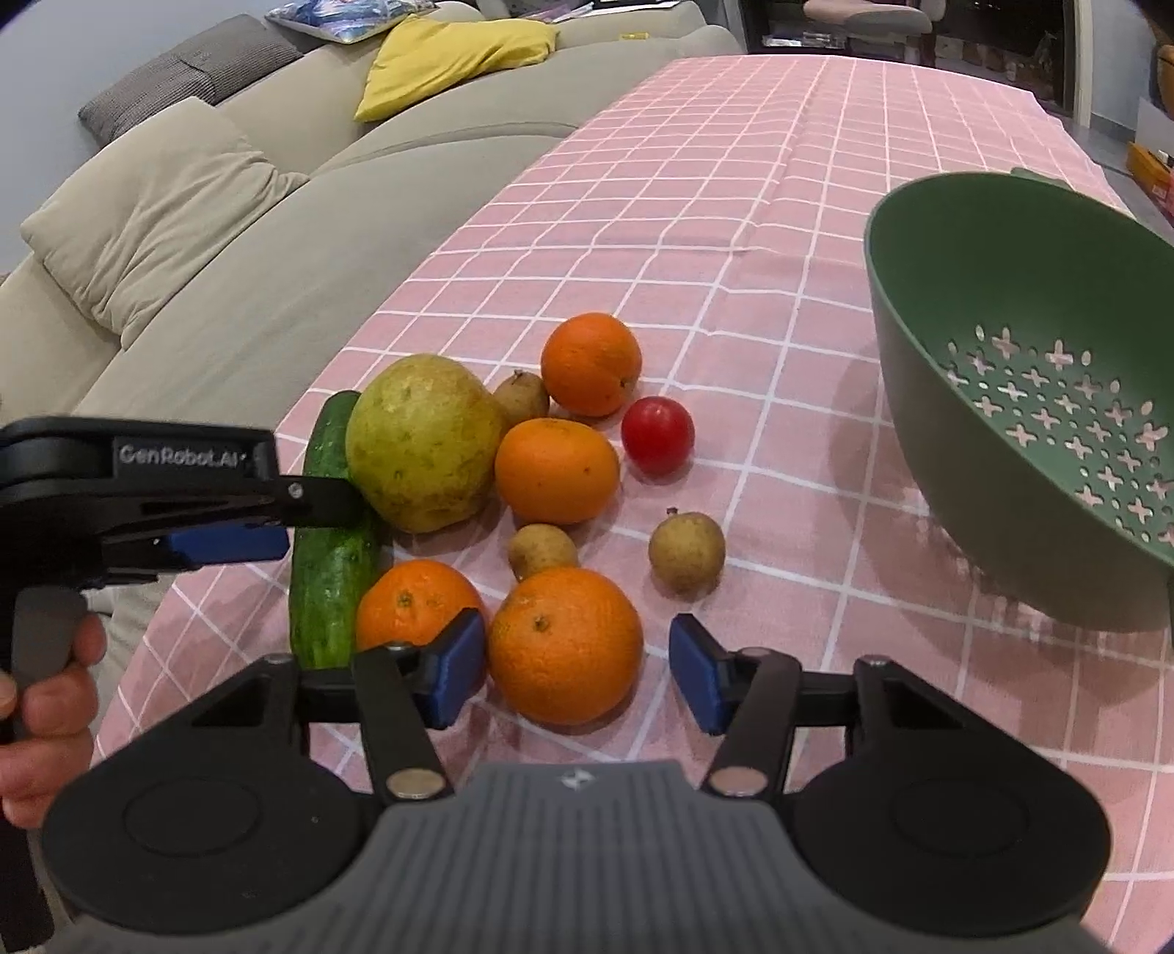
<question>From this photo, how wide is the red tomato?</question>
<answer>~1.1 in</answer>
<question>Can you tell me which is farther away, the yellow cushion or the cucumber?</question>
<answer>the yellow cushion</answer>
<question>What distance is there between the red tomato near (658,434) and the green colander near (1028,410)?</question>
<answer>~6.7 in</answer>
